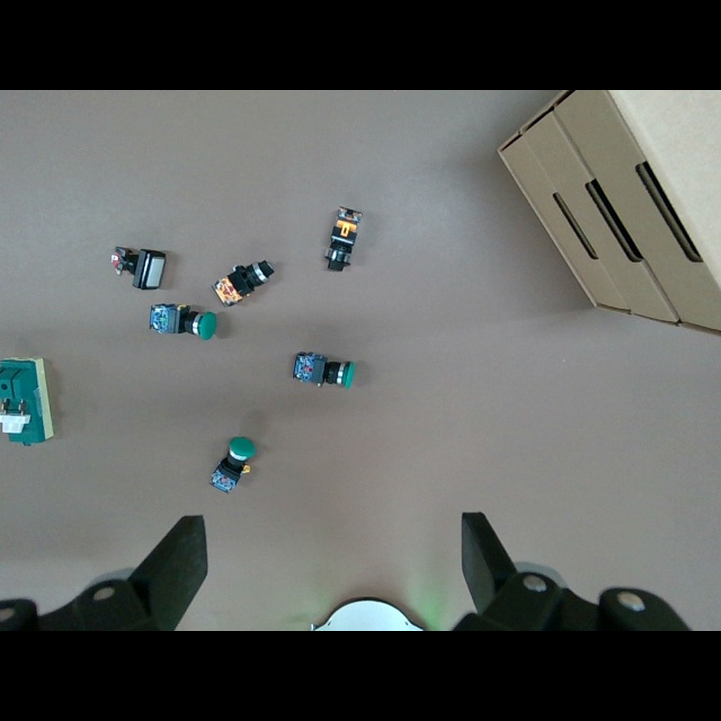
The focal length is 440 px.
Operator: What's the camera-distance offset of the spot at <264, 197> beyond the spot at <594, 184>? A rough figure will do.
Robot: Approx. 17 centimeters.
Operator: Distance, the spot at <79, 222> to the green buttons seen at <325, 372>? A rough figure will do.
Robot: Approx. 38 centimeters.
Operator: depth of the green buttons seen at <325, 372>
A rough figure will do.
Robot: Approx. 58 centimeters.
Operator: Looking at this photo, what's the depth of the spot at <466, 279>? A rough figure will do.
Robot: Approx. 57 centimeters.
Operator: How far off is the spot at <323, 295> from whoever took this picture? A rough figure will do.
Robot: Approx. 58 centimeters.
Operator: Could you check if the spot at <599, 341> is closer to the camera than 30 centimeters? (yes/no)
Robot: No.
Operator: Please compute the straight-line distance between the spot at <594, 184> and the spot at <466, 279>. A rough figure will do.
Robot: Approx. 21 centimeters.
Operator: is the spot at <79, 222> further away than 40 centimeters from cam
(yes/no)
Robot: Yes.
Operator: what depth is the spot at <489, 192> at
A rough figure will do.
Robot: Approx. 55 centimeters.
